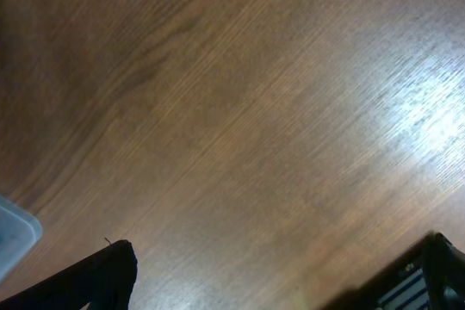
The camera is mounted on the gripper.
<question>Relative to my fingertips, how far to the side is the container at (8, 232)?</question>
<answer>About 25.1 cm left.</answer>
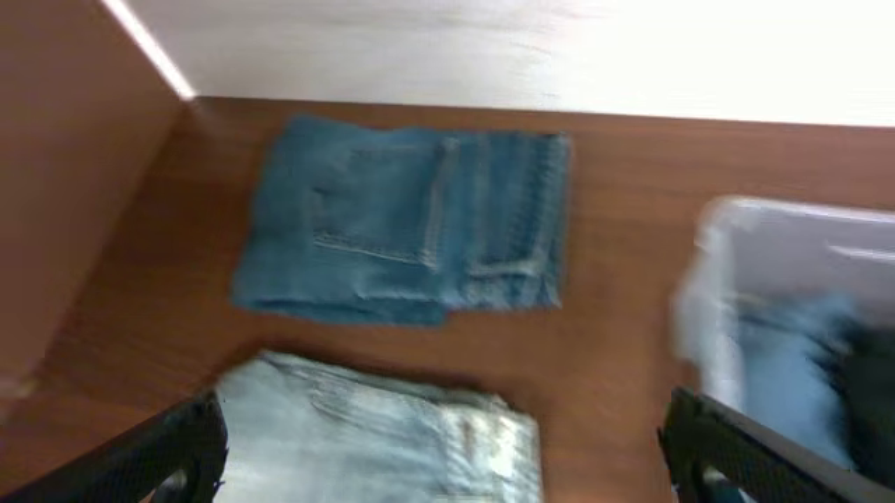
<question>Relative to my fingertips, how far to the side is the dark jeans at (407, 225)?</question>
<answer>About 4.2 cm left.</answer>
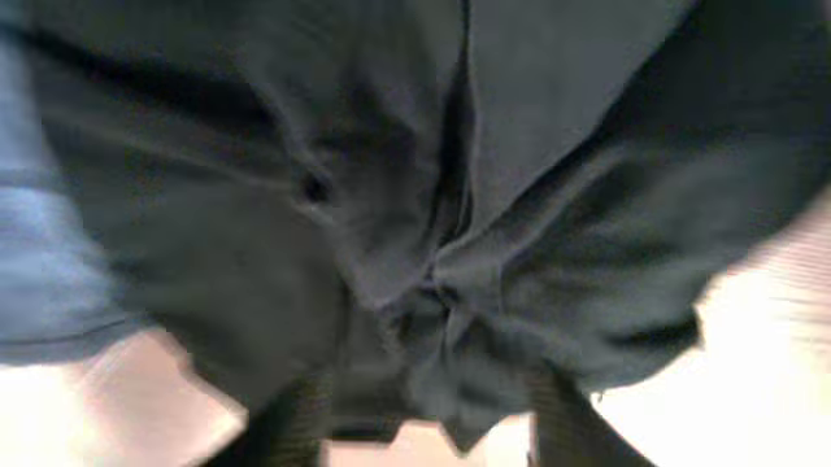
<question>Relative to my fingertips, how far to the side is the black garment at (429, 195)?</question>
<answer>About 0.5 cm right.</answer>
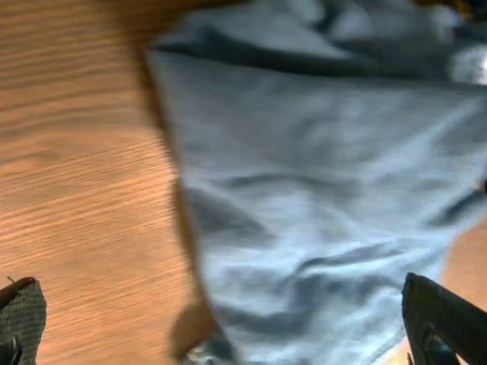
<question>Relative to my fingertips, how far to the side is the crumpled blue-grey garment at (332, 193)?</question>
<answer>About 4.9 cm right.</answer>
